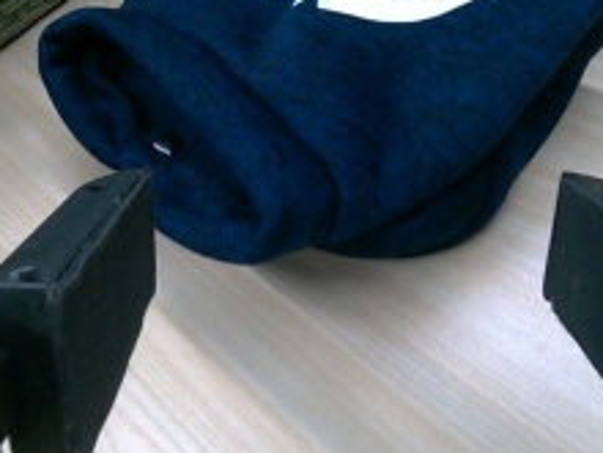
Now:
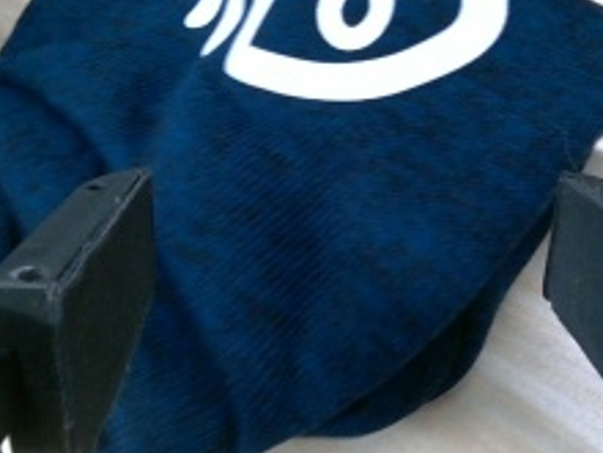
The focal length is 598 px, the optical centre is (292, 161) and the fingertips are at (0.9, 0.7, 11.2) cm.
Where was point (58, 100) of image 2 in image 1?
[185, 27]
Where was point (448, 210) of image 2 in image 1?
[486, 73]
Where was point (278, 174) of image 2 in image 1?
[362, 59]
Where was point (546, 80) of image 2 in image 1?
out of view
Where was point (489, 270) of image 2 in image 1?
[517, 110]
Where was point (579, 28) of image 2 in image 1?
out of view
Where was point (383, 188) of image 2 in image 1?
[437, 70]
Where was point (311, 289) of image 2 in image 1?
[387, 130]
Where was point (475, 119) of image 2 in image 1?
[504, 21]
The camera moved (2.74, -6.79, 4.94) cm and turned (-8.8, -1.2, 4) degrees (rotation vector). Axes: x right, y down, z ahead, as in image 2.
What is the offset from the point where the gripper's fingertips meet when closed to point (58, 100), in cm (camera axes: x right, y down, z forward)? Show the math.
In image 1: (185, 27)
Lens distortion: small
With the camera's turn undone = (185, 27) rotated by (8.8, 1.2, -4) degrees = (180, -65)
Shift in y = -65 - 100 = -165 px
Pixels from centre = -65 - 161 = -226 px
Depth = (focal length × move down - pixels from centre × move ahead) / shift = (598 × (-6.79) - (-226) × 4.94) / (-165) = (-4060.42 - (-1116.44)) / (-165) = -2943.98 / (-165) = 17.8 cm
Right of the camera = (x - centre x) × depth / focal length = (58 - 292) × 17.8 / 598 = -7.0 cm
Down from the camera = (y - centre y) × depth / focal length = (100 - 161) × 17.8 / 598 = -1.8 cm
Offset = (right, down, depth) - fingertips = (-7.0, -1.8, 17.8) - (0.9, 0.7, 11.2) = (-7.9, -2.5, 6.6) cm
If I closed now, would that point be between the fingertips? no
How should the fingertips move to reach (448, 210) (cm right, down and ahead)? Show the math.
In image 1: (486, 73)
Lens distortion: small
With the camera's turn undone = (486, 73) rotated by (8.8, 1.2, -4) degrees = (497, -39)
Shift in y = -39 - 210 = -249 px
Pixels from centre = -39 - 161 = -200 px
Depth = (focal length × move down - pixels from centre × move ahead) / shift = (598 × (-6.79) - (-200) × 4.94) / (-249) = (-4060.42 - (-988)) / (-249) = -3072.42 / (-249) = 12.3 cm
Right of the camera = (x - centre x) × depth / focal length = (448 - 292) × 12.3 / 598 = 3.2 cm
Down from the camera = (y - centre y) × depth / focal length = (210 - 161) × 12.3 / 598 = 1.0 cm
Offset = (right, down, depth) - fingertips = (3.2, 1.0, 12.3) - (0.9, 0.7, 11.2) = (2.3, 0.3, 1.1) cm
If I closed now, would that point be between the fingertips? maybe
